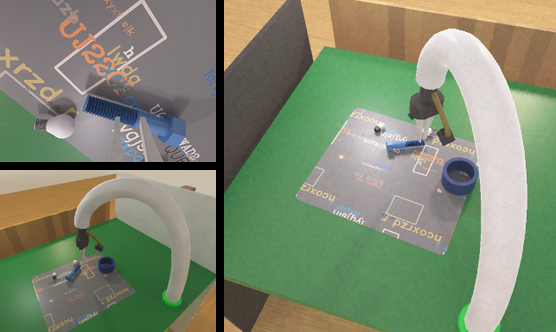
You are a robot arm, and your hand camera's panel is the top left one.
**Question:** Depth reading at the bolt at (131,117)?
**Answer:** approx. 19.7 centimetres

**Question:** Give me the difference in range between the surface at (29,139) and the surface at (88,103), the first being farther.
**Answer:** approx. 6.0 centimetres

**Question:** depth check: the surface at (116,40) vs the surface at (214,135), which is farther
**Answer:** the surface at (214,135)

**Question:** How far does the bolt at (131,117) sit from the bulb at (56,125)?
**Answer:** approx. 8.1 centimetres

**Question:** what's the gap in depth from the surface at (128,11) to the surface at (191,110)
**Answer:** approx. 5.5 centimetres

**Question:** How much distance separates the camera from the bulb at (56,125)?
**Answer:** approx. 20.4 centimetres

